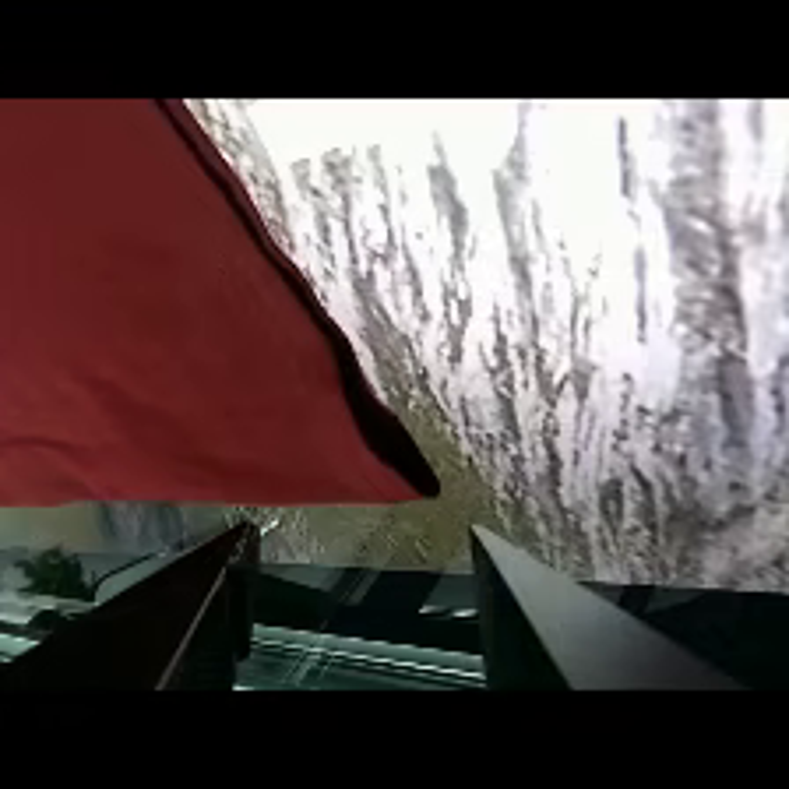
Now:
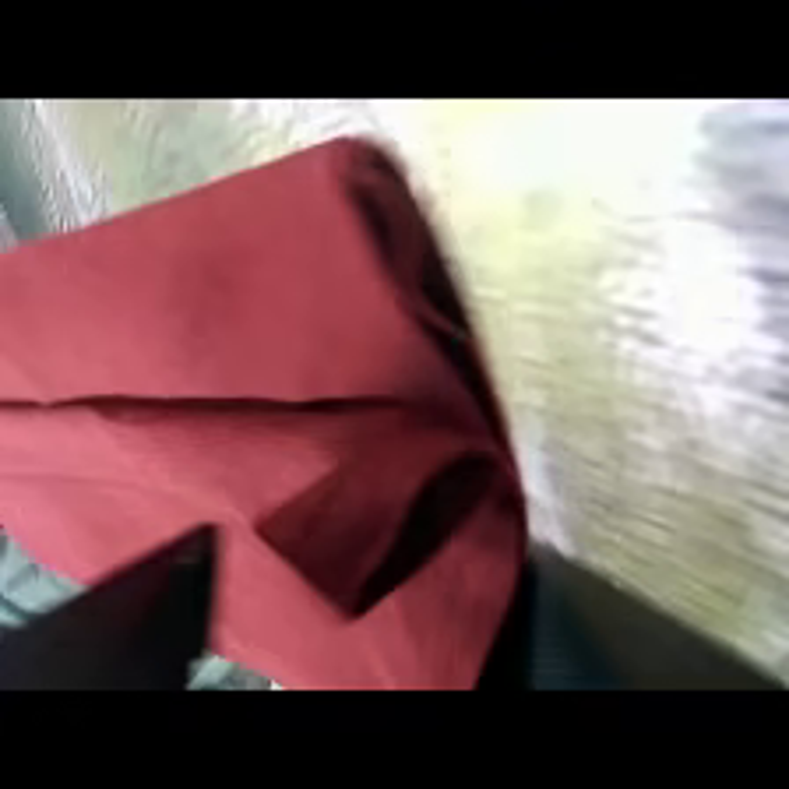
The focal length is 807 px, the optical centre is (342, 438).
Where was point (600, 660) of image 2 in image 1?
on the gripper
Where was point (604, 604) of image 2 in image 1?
on the gripper
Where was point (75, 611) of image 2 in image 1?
on the gripper
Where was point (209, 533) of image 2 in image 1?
on the gripper
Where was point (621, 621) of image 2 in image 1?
on the gripper
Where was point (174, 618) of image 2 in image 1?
on the gripper
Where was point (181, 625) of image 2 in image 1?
on the gripper
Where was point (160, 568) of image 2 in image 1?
on the gripper
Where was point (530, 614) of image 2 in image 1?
on the gripper
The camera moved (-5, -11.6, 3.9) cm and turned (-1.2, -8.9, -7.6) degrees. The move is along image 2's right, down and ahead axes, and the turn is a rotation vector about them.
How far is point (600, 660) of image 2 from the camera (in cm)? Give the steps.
In image 1: it moves with the camera, so can't triangulate
Depth ≈ 11.8 cm
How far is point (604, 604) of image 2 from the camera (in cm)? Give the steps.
In image 1: it moves with the camera, so can't triangulate
Depth ≈ 12.5 cm
